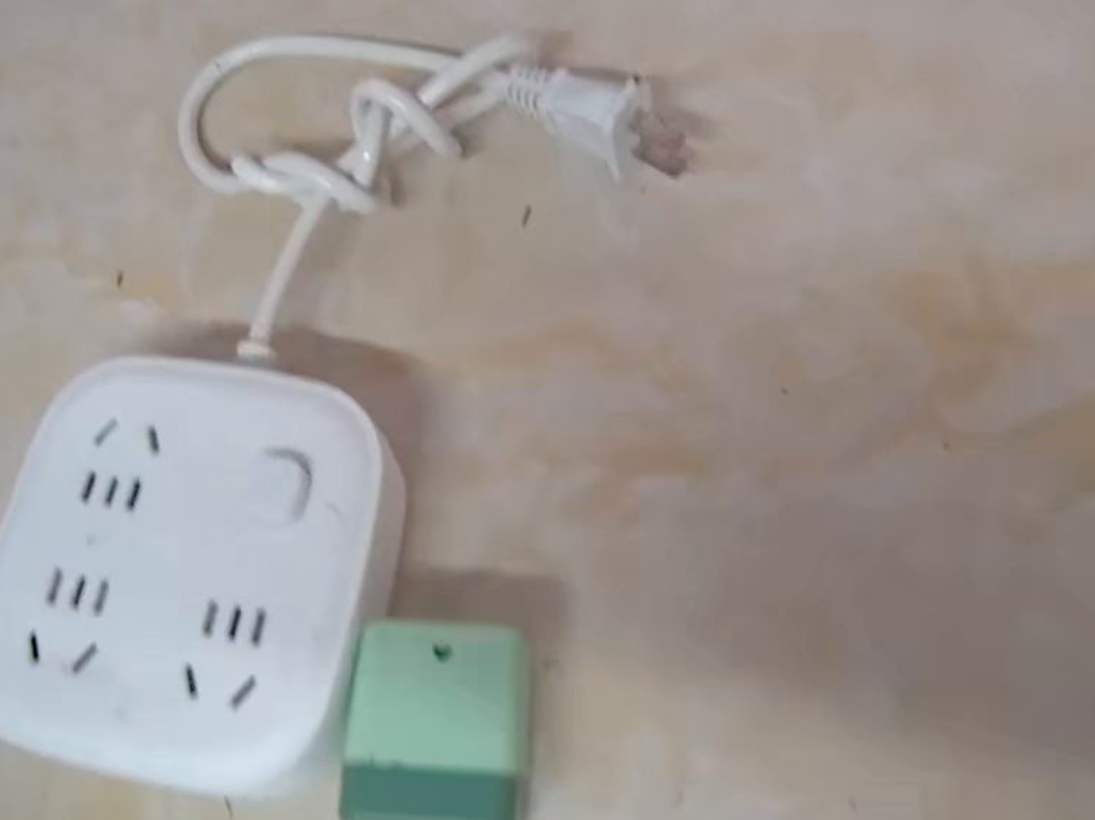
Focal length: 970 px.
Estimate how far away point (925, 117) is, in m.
0.29
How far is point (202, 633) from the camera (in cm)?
23.3
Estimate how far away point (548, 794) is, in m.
0.24
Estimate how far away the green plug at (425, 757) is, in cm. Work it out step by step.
Actual size ≈ 4.3 cm
Edges: (340, 755), (529, 761)
Apparent size = √((529 − 340)² + (761 − 755)²) = 189 px
Depth = focal length × actual size / apparent size = 970 × 4.3 / 189 = 22.1 cm
